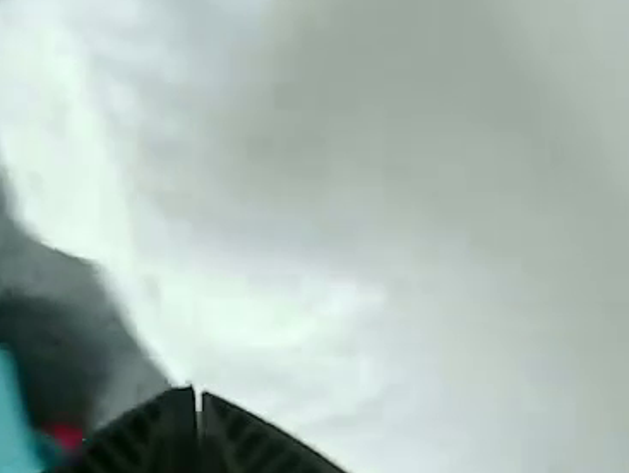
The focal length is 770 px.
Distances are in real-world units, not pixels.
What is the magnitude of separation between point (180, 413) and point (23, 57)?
12.6 centimetres

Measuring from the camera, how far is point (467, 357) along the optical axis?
199 millimetres

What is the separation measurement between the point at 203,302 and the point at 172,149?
0.135 ft

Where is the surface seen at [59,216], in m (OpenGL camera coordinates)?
(-0.069, 0.005, -0.204)

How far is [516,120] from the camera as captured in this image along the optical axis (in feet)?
0.642

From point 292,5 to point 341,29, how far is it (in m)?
0.014

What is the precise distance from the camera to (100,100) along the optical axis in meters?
0.203

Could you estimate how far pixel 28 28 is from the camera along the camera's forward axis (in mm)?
204

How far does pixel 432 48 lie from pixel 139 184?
8.2 cm

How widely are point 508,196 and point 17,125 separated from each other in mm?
129

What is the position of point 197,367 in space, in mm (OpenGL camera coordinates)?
(-31, -35, -204)

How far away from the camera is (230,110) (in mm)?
201

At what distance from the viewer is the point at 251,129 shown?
20.0 cm

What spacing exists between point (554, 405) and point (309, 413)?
61mm

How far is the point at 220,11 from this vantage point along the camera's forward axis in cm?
20.0

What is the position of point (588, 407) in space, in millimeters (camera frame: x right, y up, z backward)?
(68, -42, -197)

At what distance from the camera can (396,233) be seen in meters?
0.199

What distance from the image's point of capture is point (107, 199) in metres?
0.203
